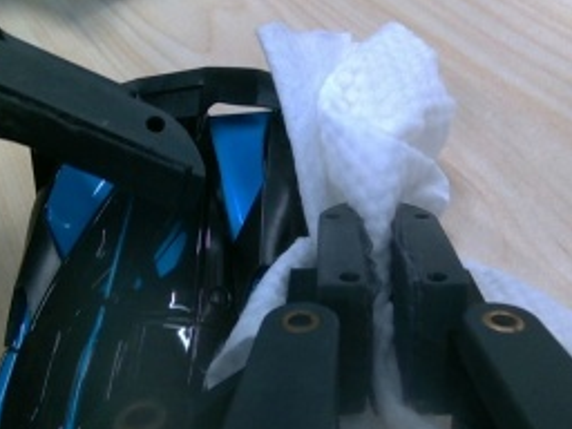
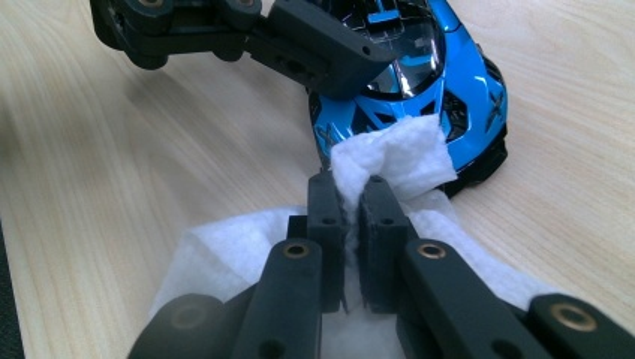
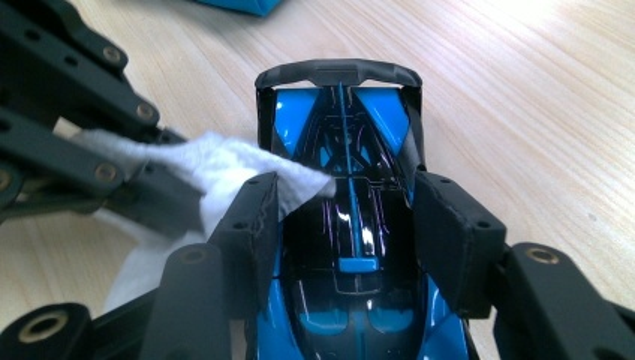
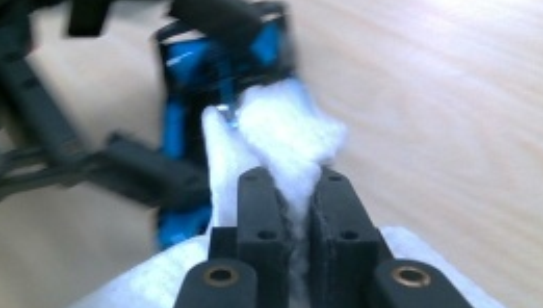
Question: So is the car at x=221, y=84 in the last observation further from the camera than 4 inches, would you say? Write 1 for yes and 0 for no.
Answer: 1

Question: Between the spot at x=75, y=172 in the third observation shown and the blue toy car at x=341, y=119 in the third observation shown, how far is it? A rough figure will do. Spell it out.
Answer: three inches

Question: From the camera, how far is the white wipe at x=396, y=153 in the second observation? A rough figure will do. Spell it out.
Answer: four inches

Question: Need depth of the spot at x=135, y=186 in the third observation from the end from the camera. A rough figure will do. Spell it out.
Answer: six inches

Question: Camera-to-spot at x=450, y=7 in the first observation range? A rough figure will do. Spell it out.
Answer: six inches

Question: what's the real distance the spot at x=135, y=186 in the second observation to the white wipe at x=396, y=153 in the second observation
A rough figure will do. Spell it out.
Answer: five inches

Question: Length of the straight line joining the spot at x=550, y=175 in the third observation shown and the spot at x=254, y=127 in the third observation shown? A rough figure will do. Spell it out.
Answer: six inches

